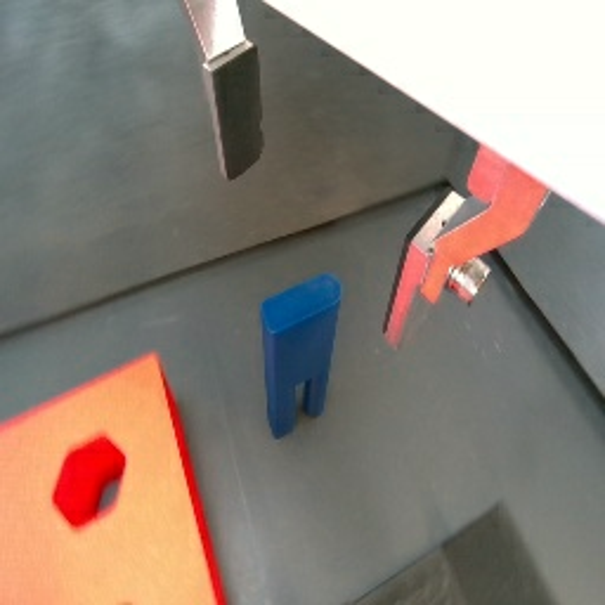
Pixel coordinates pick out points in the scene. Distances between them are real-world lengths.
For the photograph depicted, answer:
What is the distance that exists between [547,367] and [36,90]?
40.0cm

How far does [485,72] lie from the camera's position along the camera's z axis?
6.8 cm

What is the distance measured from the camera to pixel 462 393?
26.6 cm

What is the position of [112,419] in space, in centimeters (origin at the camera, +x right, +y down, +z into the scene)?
(-9.9, 4.8, 19.9)

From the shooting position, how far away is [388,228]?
1.112 ft

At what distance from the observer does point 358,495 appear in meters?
0.233

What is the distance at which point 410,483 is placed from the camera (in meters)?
0.237

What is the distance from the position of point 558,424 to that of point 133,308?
1.056 ft

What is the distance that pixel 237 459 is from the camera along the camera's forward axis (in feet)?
0.791

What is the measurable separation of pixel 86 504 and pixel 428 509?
0.668 feet

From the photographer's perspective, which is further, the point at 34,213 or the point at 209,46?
the point at 34,213

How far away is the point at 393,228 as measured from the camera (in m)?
0.339

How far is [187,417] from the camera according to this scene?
25.3cm

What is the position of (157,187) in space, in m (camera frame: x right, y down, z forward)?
(-0.107, -0.067, 0.285)

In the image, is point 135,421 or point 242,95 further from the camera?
point 135,421

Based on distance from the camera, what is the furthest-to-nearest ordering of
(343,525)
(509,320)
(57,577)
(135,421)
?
(509,320)
(343,525)
(135,421)
(57,577)

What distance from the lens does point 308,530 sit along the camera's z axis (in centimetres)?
22.3

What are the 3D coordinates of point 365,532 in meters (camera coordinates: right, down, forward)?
(0.042, 0.105, 0.223)

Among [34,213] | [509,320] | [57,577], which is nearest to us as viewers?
[57,577]

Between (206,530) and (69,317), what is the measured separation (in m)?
0.172

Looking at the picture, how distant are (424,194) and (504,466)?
0.652 feet

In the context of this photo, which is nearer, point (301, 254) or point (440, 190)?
point (301, 254)

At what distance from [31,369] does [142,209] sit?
0.390 feet
